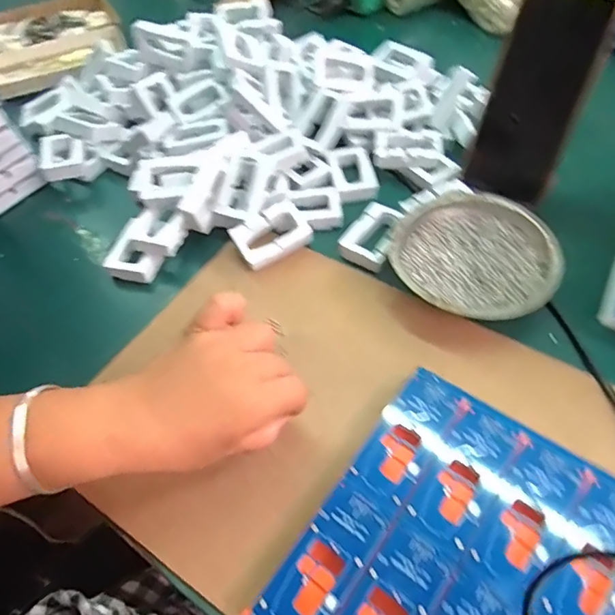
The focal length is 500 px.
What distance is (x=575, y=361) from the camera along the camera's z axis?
372 millimetres

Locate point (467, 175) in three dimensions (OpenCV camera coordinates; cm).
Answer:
(15.0, -12.4, 46.6)

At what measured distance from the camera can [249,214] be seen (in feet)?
1.462

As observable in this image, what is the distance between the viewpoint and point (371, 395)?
0.364m

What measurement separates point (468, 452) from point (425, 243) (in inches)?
7.13

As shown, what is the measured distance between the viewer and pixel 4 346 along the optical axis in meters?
0.545

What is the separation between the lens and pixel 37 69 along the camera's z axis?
699mm

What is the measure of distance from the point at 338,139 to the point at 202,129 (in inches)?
5.42

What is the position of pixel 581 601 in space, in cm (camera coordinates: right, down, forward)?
(14.8, 15.8, 26.8)

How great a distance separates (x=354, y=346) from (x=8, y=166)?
15.35 inches

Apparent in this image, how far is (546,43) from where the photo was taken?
1.283 feet

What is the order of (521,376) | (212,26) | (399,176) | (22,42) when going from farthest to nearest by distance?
(22,42) > (212,26) > (399,176) > (521,376)

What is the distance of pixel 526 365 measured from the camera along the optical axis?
375 mm

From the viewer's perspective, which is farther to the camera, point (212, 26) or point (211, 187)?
point (212, 26)

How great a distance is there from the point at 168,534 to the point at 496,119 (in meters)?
0.413

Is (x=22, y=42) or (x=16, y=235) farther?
(x=22, y=42)

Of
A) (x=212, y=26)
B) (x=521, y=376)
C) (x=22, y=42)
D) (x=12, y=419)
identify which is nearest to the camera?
(x=12, y=419)

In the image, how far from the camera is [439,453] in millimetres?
317

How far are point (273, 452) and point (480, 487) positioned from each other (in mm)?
133

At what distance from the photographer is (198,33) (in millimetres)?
574

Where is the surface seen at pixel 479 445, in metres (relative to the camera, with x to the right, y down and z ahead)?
(0.110, 0.088, 0.318)

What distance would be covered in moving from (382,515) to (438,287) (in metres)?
0.176
